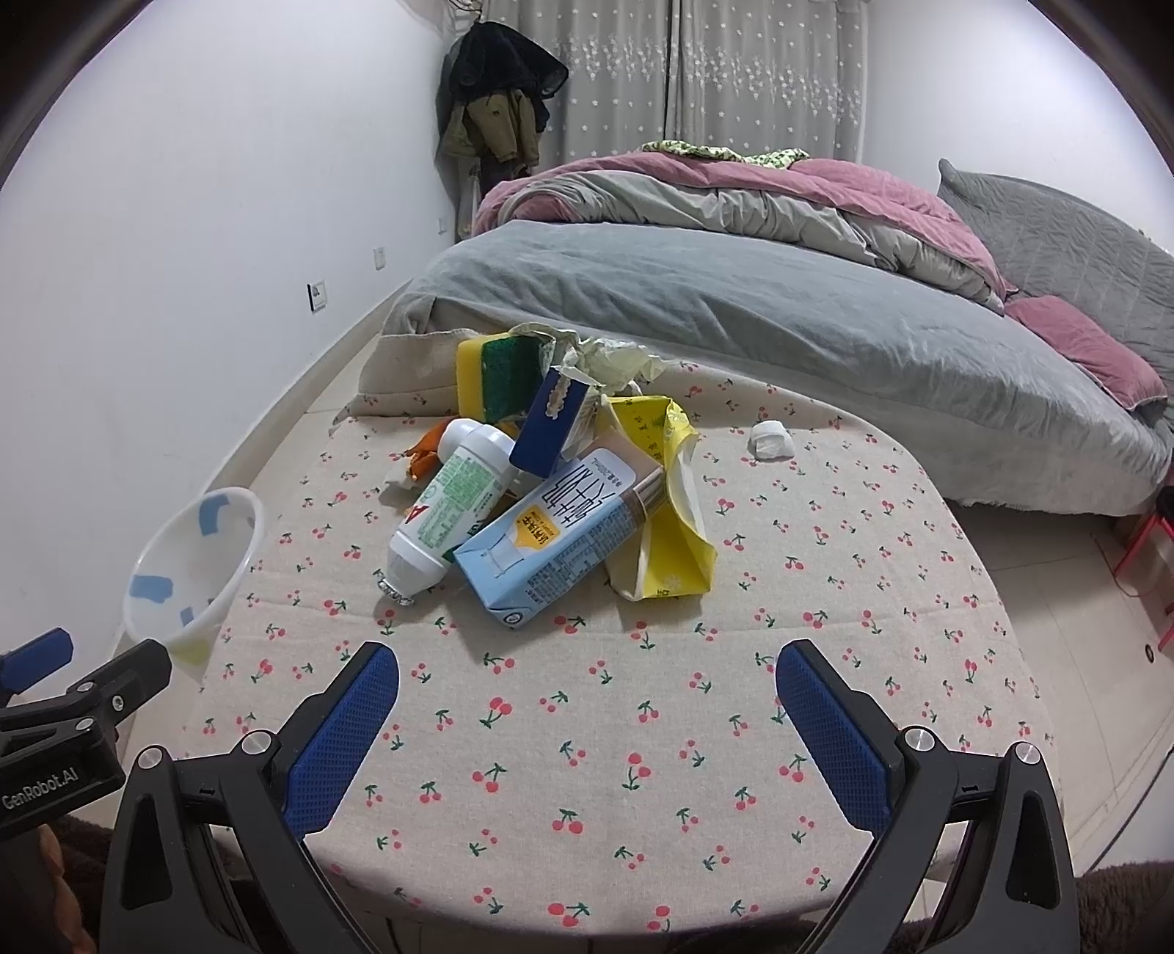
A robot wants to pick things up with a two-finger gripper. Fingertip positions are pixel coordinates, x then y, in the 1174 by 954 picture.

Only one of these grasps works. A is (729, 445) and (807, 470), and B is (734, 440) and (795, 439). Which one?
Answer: B

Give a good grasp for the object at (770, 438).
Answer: [[740, 433], [805, 455]]

